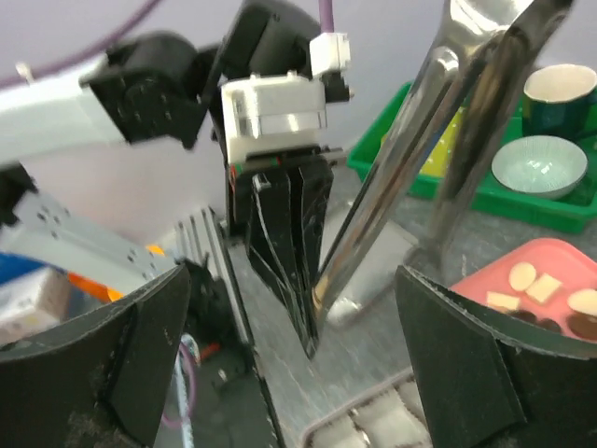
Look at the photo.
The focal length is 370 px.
To be horizontally centred in the photo, the green tray located at (569, 214) would need to move left.
Horizontal side of the chocolate located at (581, 324) where the fingertips appear: left
Considering only the image's vertical axis, the way the chocolate located at (581, 324) lies from the green tray located at (569, 214) is down.
